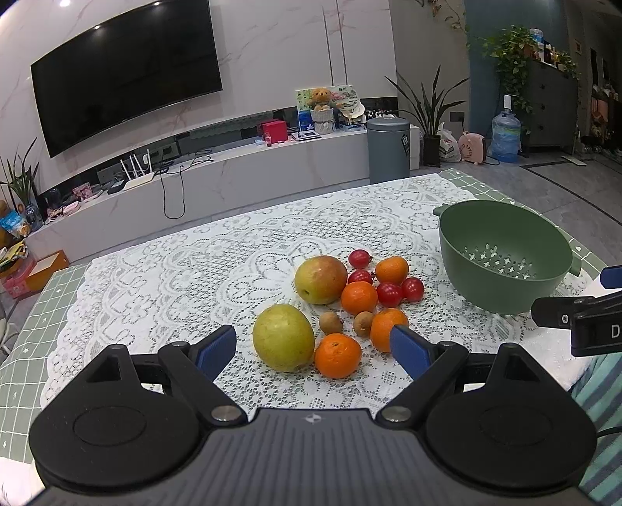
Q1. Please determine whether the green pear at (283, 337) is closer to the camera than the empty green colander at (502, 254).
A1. Yes

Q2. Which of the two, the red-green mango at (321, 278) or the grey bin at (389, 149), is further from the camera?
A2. The grey bin.

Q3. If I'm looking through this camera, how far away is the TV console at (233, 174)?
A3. Roughly 156.1 cm.

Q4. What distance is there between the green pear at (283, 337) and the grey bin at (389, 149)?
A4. Close to 148.7 cm.

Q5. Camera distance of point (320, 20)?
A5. I'd say 139.1 cm.

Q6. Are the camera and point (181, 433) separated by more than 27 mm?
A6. Yes

